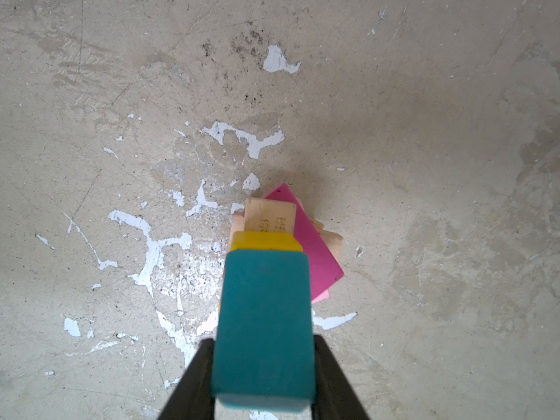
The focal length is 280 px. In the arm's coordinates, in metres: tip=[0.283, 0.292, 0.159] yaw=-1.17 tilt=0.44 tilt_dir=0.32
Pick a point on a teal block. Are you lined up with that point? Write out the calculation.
Teal block: at (264, 355)
Spot straight below the gripper: (256, 354)
Error right in the image ≈ 0.002 m
Error up in the image ≈ 0.007 m
Image right, in the arm's axes = (cos(yaw), sin(yaw)) = (cos(-1.17), sin(-1.17)) = (0.390, -0.921)
Image up, in the arm's axes = (-sin(yaw), cos(yaw)) = (0.921, 0.390)
Move = error right × image right + error up × image up = 0.002 × (0.390, -0.921) + 0.007 × (0.921, 0.390) = (0.007, 0.001) m
Goal = tip + move = (0.283, 0.292) + (0.007, 0.001) = (0.290, 0.293) m
Distance to move = √(0.007² + 0.001²) = 0.007 m
Lined up (within 0.02 m)? 0.007 < 0.02, so yes
